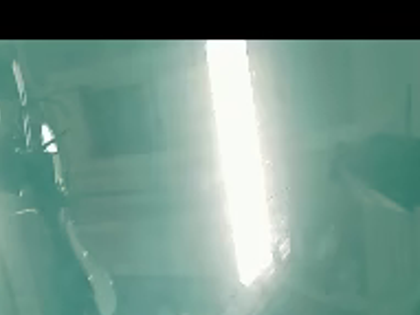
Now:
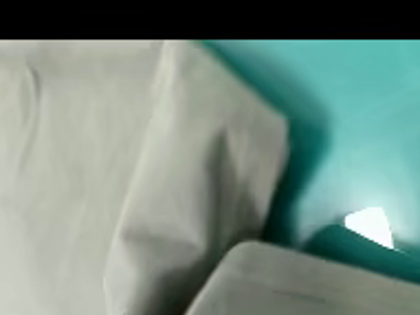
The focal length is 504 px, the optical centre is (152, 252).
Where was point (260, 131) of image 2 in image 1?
out of view
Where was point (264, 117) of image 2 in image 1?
out of view
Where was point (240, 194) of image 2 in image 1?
out of view
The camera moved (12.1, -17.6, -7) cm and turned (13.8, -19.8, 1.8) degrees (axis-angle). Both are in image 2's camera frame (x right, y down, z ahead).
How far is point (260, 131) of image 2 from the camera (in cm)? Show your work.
In image 1: out of view, so can't triangulate
Depth ≈ 20.5 cm
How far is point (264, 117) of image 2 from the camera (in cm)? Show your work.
In image 1: out of view, so can't triangulate
Depth ≈ 20.5 cm
